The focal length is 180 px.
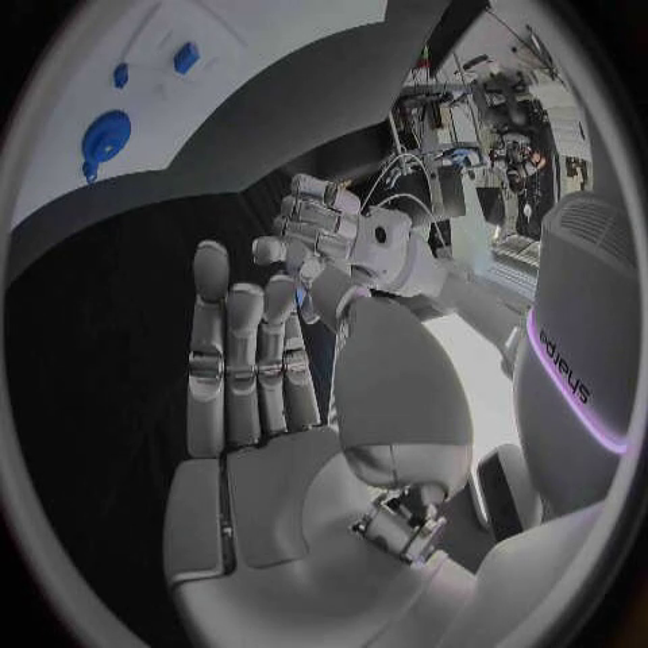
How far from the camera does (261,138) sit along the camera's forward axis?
0.33 metres

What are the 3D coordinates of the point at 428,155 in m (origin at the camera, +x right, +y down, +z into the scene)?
(0.710, -0.881, 0.876)

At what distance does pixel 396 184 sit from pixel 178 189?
125.9cm

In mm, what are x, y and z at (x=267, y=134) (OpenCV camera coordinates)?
(-121, -353, 327)

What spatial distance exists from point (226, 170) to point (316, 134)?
27.4 cm

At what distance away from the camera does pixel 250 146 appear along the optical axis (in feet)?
1.12

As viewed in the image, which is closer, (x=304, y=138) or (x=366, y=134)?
(x=304, y=138)

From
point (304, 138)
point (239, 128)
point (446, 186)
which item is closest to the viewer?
point (239, 128)

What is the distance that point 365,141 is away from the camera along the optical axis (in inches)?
39.86

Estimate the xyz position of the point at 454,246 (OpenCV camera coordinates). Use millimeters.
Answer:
(1909, -882, 2098)

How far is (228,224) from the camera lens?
3.158 feet

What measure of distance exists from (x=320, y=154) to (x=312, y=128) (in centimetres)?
89.3

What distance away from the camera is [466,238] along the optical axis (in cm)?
200.9

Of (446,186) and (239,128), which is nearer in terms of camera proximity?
(239,128)

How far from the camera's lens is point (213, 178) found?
390mm

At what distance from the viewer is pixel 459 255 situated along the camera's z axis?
83.33 inches

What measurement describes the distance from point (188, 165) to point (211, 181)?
15.3 centimetres

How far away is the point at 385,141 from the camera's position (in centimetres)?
99.7

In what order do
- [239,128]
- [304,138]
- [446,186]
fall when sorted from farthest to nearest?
[446,186] → [304,138] → [239,128]

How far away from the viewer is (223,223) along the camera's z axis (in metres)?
0.92

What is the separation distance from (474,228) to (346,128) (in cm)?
265.9

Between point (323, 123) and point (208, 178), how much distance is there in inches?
12.85
